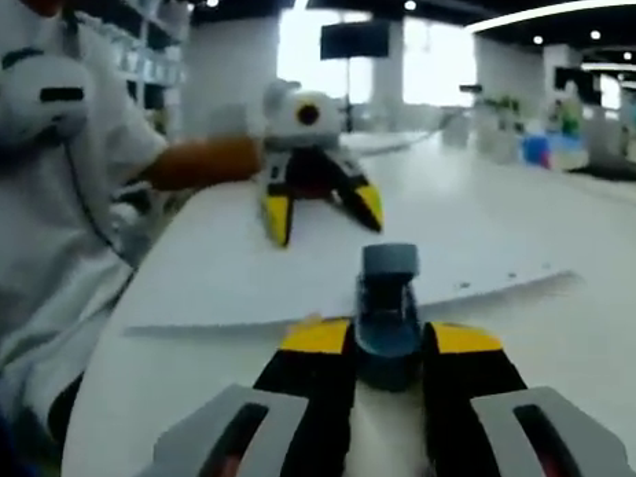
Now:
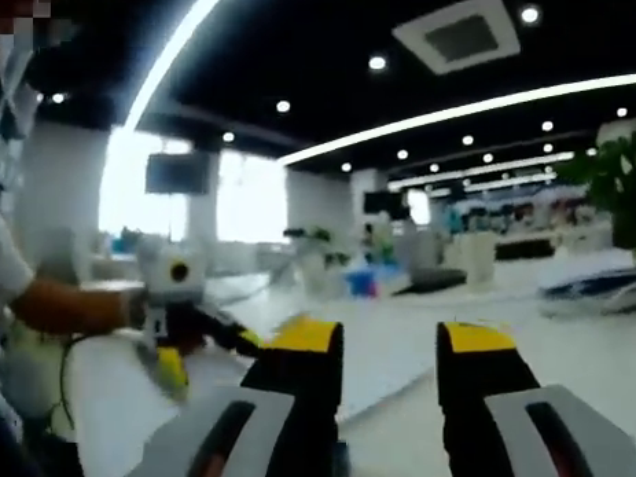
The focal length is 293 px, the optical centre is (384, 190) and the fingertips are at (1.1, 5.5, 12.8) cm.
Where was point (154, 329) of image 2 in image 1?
[270, 175]
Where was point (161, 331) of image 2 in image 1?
[278, 178]
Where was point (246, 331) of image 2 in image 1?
[366, 188]
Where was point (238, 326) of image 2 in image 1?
[363, 179]
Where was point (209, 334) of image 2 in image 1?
[335, 188]
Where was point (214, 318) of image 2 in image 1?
[340, 166]
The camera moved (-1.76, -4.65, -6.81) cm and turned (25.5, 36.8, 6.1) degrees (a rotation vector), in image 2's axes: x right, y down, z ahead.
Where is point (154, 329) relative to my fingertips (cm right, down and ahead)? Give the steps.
Match in image 1: (270, 175)
Lens distortion: too large to triangulate
Depth by eye ≈ 20.1 cm
Right of the camera ≈ -23.3 cm
Down from the camera ≈ 14.0 cm
Offset = (right, down, depth) - fingertips = (-23.3, 14.0, 20.1) - (1.1, 5.5, 12.8) = (-24.4, 8.5, 7.3) cm
If I closed now, would that point be between the fingertips? no
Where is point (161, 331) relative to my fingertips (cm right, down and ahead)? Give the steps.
Match in image 1: (278, 178)
Lens distortion: too large to triangulate
Depth by eye ≈ 20.3 cm
Right of the camera ≈ -22.4 cm
Down from the camera ≈ 14.2 cm
Offset = (right, down, depth) - fingertips = (-22.4, 14.2, 20.3) - (1.1, 5.5, 12.8) = (-23.5, 8.7, 7.5) cm
If I closed now, would that point be between the fingertips? no
